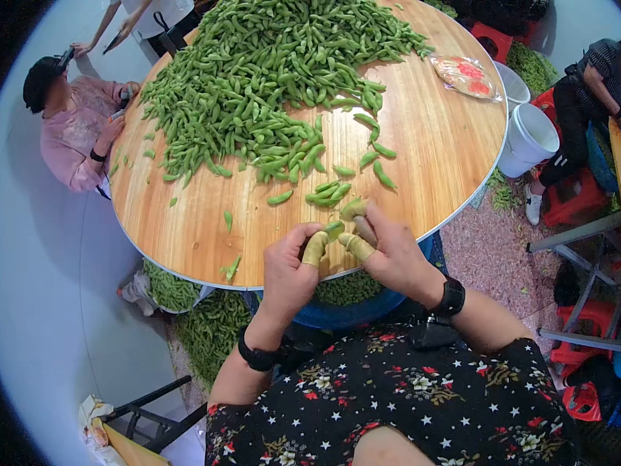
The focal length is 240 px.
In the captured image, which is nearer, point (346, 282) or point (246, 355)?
point (246, 355)

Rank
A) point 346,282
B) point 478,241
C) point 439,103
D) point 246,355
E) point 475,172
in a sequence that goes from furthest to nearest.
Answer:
1. point 478,241
2. point 346,282
3. point 439,103
4. point 475,172
5. point 246,355

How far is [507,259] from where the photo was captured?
0.914 metres

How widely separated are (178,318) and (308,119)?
1.224 m

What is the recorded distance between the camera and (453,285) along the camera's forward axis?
23.9cm

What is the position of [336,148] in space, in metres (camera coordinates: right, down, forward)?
(0.040, -0.138, 0.371)

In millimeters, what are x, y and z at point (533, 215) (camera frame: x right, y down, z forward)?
(1189, -103, 853)

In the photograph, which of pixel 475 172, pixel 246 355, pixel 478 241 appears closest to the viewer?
pixel 246 355

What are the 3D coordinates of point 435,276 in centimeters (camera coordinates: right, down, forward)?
(14.2, 5.1, 24.2)

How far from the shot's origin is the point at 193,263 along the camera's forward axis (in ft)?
1.230

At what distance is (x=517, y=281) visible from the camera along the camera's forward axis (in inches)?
34.28

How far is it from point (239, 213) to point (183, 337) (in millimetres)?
1157

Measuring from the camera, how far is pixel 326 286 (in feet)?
1.871

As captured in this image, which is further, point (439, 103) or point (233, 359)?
point (439, 103)

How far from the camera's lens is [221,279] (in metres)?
0.354

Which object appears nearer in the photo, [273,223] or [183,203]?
[273,223]

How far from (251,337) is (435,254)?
443 mm

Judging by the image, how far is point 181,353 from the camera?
1.135 metres

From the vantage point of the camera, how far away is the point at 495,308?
0.776 ft

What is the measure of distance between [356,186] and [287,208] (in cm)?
11.0

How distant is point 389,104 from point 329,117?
0.115m

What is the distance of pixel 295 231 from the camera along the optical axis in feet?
0.907

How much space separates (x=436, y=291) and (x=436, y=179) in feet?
0.615
